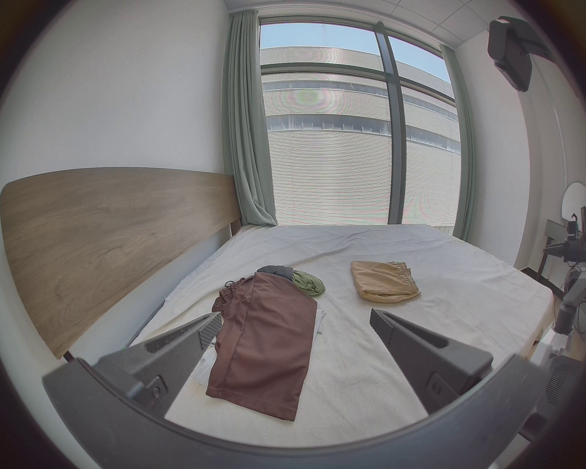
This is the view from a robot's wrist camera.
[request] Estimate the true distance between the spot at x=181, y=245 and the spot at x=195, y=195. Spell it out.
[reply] Twenty-nine centimetres.
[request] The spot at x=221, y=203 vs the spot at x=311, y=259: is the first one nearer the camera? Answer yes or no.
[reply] No.
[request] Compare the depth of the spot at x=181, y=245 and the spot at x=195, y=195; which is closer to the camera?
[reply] The spot at x=181, y=245.
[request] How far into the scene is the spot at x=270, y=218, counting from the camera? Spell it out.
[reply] One hundred forty-one centimetres.
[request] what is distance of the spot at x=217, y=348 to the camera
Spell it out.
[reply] Twenty-eight centimetres.
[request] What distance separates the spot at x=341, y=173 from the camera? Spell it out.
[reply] One hundred forty-four centimetres.
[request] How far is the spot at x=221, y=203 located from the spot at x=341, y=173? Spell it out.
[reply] One hundred twelve centimetres.
